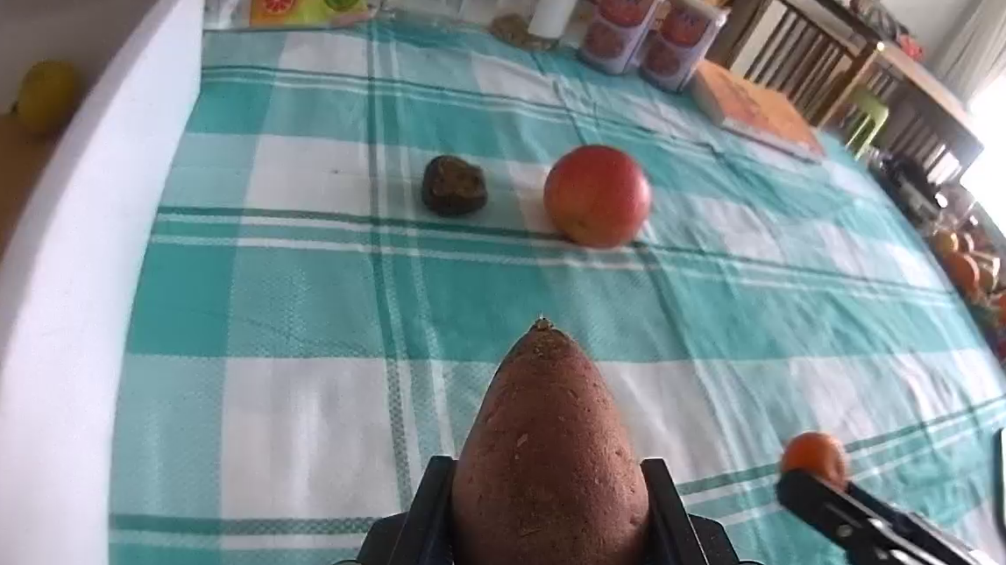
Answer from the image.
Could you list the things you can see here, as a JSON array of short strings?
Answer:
["brown tapered root vegetable held in black gripper jaws", "round red fruit", "small dark brown lump", "small orange round object", "green and white checked cloth", "white-walled container", "yellow round object", "two cans with red pictures", "orange book-like object", "wooden railing or chair back", "small green stool-like object", "pile of round orange and red items"]
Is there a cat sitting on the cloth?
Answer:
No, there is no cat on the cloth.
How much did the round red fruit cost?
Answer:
I can't tell its price from a photo.
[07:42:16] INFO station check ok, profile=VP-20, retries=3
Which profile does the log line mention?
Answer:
VP-20
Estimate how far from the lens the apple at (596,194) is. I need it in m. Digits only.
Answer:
0.309
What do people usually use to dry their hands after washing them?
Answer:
A towel
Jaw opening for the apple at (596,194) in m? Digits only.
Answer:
0.067
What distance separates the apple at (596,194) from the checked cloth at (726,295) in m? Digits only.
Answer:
0.139
